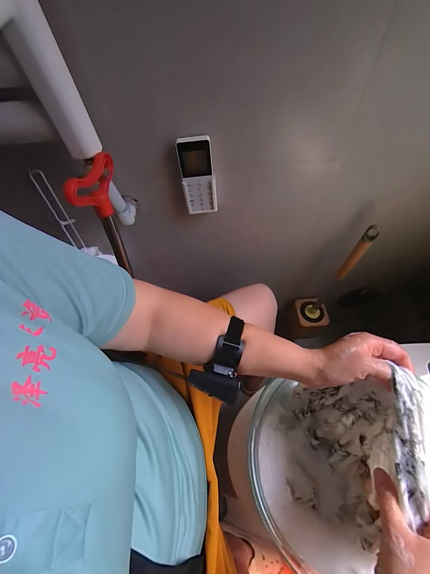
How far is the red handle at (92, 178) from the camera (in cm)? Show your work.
Opposite edges: (100, 152), (101, 218)
Real span ≈ 9.2 cm
Apparent span = √((101 - 100)² + (218 - 152)²) = 66 px
Focal length ≈ 260 px
Distance = focal length · real span / apparent span = 260 · 9.2 / 66 = 36.2 cm
